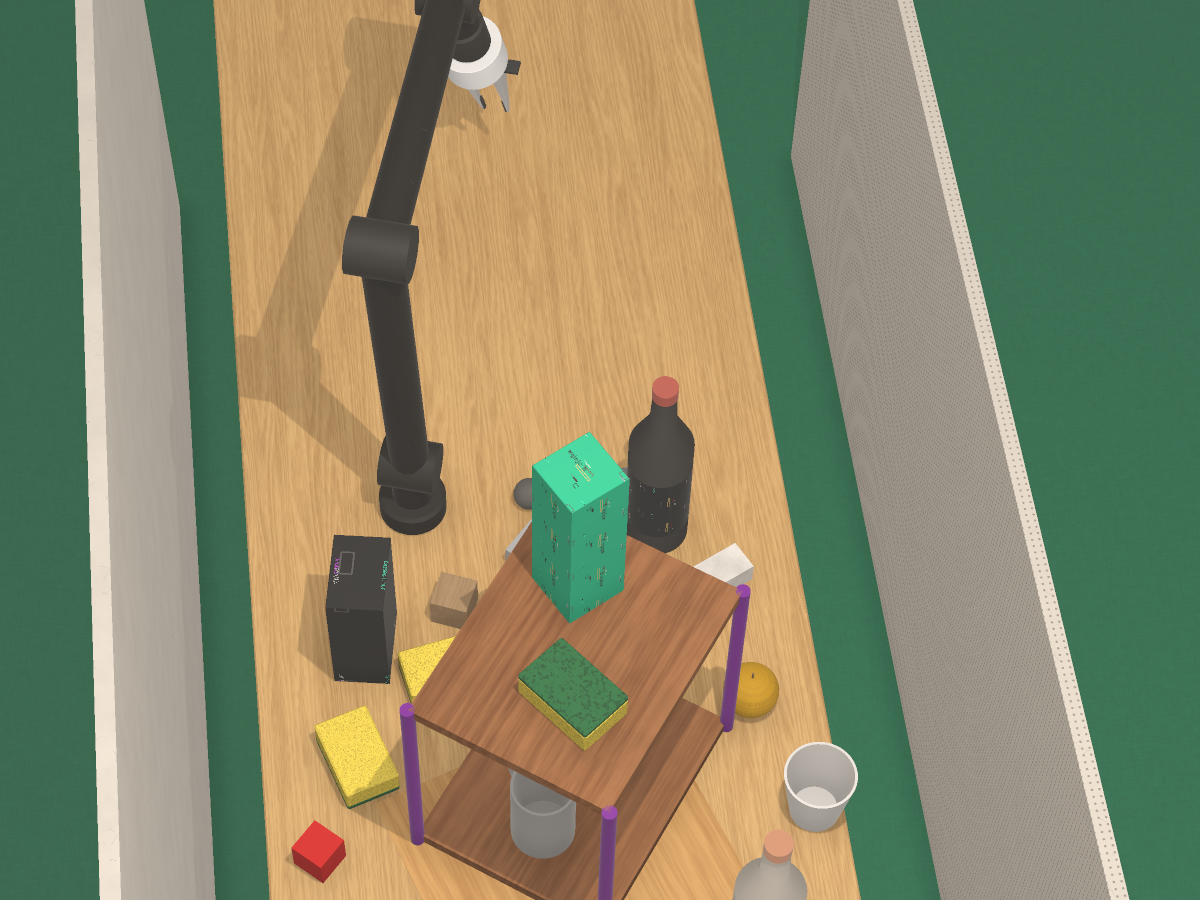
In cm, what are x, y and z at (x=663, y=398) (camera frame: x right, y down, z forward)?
(7.1, -5.7, 311.7)

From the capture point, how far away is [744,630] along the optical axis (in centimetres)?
303.2

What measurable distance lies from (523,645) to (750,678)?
374 mm

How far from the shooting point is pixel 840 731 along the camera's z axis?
4.122 m

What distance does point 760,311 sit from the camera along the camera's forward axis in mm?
4530

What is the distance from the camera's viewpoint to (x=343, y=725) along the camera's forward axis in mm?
3185

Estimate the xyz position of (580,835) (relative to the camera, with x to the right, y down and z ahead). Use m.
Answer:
(-0.022, 0.431, 3.138)

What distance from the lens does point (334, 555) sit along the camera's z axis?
3146 millimetres

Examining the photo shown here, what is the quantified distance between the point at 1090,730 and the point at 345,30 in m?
1.487

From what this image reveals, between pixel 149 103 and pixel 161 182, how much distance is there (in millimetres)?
150

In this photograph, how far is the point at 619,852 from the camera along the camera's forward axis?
3128mm

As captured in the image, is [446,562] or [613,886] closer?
[613,886]

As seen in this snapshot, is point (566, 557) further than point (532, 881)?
No

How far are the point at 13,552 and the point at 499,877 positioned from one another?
1.421 metres

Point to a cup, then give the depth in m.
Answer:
(819,784), 3.186 m

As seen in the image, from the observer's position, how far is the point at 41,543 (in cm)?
426.8

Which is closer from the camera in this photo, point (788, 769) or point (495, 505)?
point (788, 769)

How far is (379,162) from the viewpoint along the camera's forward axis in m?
3.672
